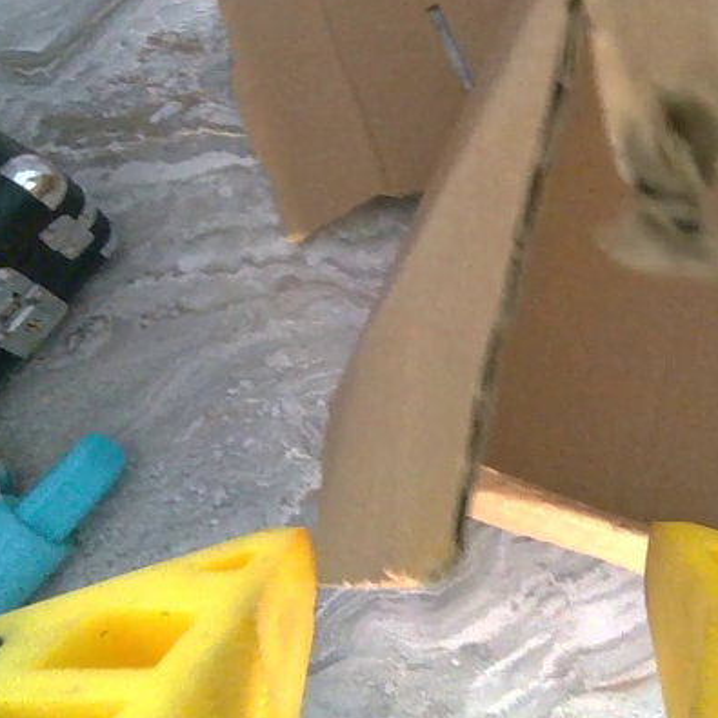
What's the distance between the gripper's fingertips and the teal handle at [13, 535]? Answer in m. Roughly is fine.
0.22 metres

